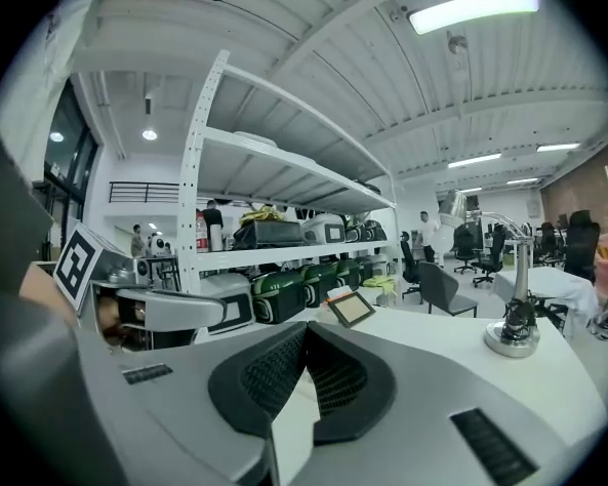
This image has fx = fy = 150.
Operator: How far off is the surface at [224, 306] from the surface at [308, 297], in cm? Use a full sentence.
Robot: The straight-line distance between the surface at [308, 297] and the surface at [224, 306] is 80.4 cm.
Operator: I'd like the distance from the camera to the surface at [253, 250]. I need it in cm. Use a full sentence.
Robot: The camera sees the surface at [253, 250] at a depth of 49.8 cm.
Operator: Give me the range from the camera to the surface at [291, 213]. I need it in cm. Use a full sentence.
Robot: The surface at [291, 213] sits 140.8 cm from the camera.
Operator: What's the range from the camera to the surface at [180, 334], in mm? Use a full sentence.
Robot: Seen from the camera, the surface at [180, 334] lies at a depth of 128 mm.
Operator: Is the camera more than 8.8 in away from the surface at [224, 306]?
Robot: No
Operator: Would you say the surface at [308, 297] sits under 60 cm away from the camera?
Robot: No
